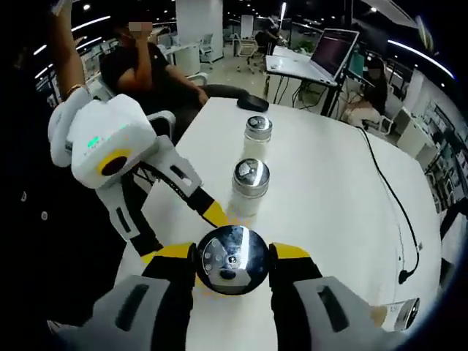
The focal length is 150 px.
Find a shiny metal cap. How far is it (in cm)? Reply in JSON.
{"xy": [251, 178], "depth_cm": 17.6}
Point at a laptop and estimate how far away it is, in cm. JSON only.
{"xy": [332, 66], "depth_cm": 36.7}
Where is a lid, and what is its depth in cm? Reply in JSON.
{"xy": [232, 257], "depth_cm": 9.8}
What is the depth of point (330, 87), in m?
0.393
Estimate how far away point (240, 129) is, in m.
0.375
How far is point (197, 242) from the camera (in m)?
0.212
